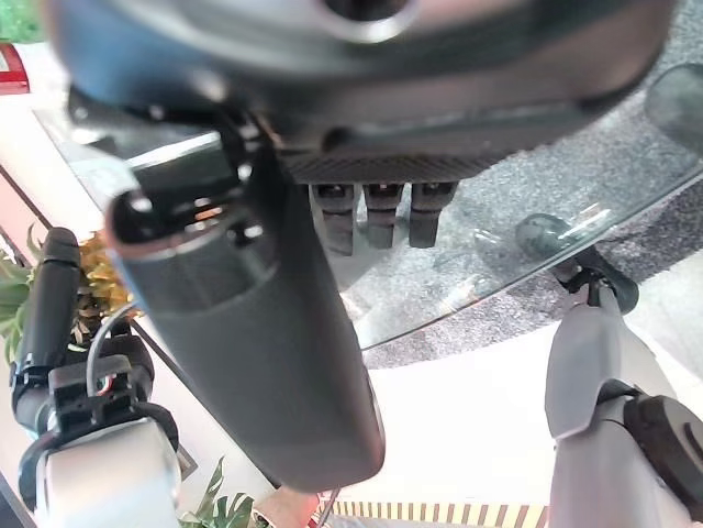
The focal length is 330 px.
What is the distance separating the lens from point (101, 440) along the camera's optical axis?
164 millimetres

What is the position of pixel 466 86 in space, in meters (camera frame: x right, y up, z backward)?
(0.016, 0.025, -0.044)

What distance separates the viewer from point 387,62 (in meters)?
0.041

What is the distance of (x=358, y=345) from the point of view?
8.1cm

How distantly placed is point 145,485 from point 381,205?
0.173 metres

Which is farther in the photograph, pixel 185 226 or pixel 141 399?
pixel 141 399

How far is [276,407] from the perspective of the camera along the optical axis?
0.223 ft

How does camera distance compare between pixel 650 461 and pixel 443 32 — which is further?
pixel 650 461

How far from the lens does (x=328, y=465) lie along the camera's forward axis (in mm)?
82

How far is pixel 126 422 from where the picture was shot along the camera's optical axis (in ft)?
0.583

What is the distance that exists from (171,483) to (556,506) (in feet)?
0.777

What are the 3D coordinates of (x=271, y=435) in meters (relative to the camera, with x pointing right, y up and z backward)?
(-0.016, -0.035, -0.072)

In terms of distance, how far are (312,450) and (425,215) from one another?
0.360 feet

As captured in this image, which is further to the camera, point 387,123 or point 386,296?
point 386,296

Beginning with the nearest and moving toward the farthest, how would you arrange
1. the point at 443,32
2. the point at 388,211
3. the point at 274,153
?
1. the point at 443,32
2. the point at 274,153
3. the point at 388,211

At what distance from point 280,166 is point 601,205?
24.5cm

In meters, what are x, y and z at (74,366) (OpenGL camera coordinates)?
(-0.151, -0.052, -0.186)

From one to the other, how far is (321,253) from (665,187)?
0.832 ft

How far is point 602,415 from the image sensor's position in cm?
24.3

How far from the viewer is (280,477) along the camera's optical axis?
0.082 meters

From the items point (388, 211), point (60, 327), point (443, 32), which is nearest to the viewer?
point (443, 32)

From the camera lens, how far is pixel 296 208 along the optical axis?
62 millimetres

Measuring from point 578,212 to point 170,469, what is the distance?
0.291 meters
